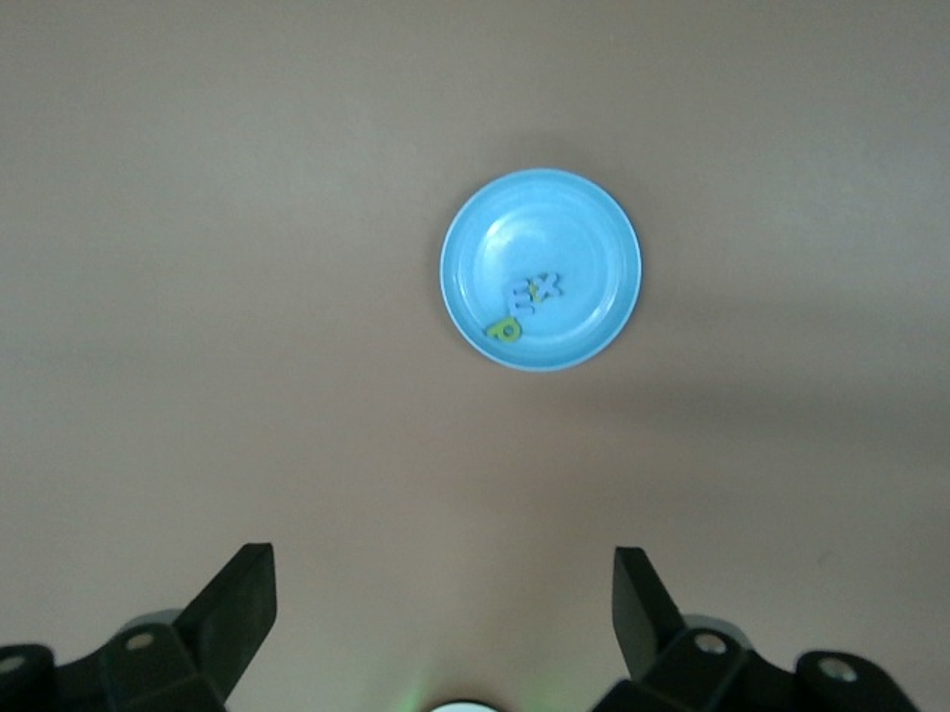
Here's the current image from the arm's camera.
<question>How wide should I open the fingers to get around the blue plate?</question>
<answer>7.8in</answer>
<question>Guess how far the blue plate is from the lens.</question>
<answer>23.4in</answer>
